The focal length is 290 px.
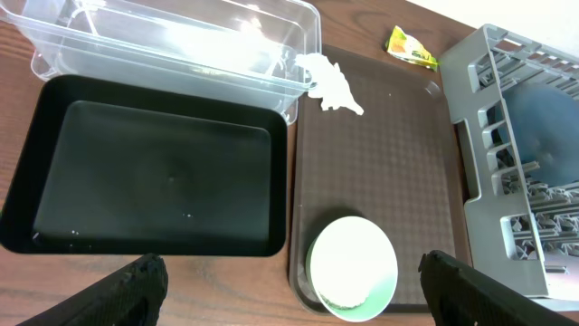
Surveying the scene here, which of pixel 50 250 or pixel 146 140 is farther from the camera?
pixel 146 140

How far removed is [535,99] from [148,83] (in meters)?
0.61

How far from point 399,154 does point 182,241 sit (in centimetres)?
35.8

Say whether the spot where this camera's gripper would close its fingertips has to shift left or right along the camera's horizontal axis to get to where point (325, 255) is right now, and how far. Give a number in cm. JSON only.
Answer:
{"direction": "right", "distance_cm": 4.4}

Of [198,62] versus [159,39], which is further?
[159,39]

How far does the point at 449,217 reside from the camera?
0.49 m

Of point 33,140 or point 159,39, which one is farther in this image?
point 159,39

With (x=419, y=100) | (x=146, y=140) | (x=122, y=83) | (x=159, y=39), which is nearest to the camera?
(x=122, y=83)

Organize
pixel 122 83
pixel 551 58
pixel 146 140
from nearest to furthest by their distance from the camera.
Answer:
1. pixel 122 83
2. pixel 146 140
3. pixel 551 58

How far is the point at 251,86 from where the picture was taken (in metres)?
0.34

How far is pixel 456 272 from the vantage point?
0.08 m

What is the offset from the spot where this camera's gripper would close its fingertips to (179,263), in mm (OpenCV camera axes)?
(-127, 81, 239)

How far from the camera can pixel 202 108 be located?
37.6 cm

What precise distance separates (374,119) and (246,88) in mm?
245

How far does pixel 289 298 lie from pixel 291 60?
33.3 cm

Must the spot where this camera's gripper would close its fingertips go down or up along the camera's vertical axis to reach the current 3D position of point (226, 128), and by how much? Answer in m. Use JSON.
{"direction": "up", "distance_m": 0.082}

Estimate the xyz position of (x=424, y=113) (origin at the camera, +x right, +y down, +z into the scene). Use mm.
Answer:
(247, -92, 543)

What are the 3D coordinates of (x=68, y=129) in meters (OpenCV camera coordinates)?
(-0.257, -0.039, 0.334)

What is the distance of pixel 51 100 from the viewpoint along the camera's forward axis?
0.31m

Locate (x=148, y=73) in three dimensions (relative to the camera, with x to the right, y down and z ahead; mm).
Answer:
(-157, -99, 322)

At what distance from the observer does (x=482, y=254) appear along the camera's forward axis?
18.37 inches

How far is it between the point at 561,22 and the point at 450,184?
1.753 ft

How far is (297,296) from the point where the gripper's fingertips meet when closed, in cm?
29.7

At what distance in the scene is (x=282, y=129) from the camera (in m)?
0.40

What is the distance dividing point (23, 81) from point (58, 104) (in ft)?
0.19

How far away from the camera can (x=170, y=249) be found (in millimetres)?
333

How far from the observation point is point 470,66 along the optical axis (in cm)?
53.7
